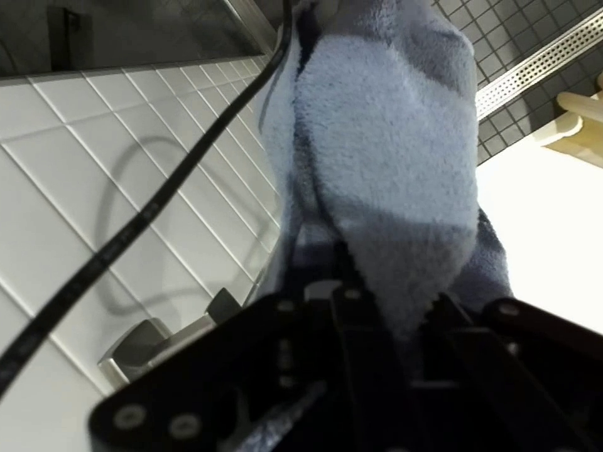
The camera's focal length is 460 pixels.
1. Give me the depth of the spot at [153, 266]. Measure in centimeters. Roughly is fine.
37
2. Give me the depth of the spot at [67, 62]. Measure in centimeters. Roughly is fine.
143
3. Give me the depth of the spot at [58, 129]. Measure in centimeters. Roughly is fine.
36
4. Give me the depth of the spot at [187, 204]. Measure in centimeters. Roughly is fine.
47
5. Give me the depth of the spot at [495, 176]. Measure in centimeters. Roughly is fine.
140
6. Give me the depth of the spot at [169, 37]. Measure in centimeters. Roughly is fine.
141
